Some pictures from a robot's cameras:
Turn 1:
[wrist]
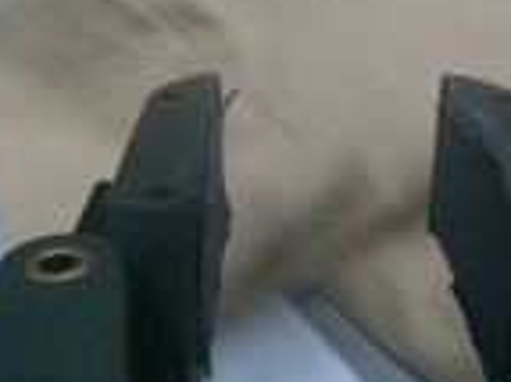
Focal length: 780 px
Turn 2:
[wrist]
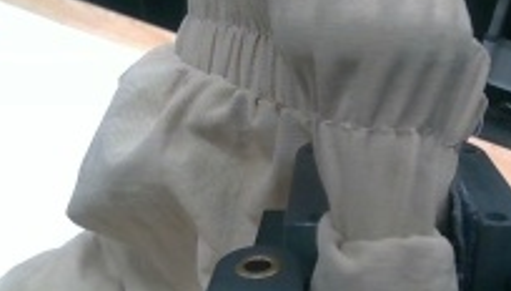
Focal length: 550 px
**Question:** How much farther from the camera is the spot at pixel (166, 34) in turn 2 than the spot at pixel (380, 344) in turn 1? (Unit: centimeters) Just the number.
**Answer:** 45.2

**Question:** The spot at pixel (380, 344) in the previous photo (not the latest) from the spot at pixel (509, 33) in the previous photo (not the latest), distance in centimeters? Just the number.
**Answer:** 9.2

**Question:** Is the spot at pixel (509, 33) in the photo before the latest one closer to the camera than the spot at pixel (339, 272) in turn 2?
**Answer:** No

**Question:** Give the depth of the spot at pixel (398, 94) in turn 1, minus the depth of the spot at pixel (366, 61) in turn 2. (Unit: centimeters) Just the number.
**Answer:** 12.2

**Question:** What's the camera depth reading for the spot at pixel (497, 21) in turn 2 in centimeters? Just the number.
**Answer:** 148.2

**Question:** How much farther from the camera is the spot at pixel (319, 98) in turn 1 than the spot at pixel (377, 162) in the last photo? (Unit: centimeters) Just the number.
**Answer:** 11.8

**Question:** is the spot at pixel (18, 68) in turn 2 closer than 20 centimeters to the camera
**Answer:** No

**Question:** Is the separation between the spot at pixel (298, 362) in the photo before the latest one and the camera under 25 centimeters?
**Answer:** Yes

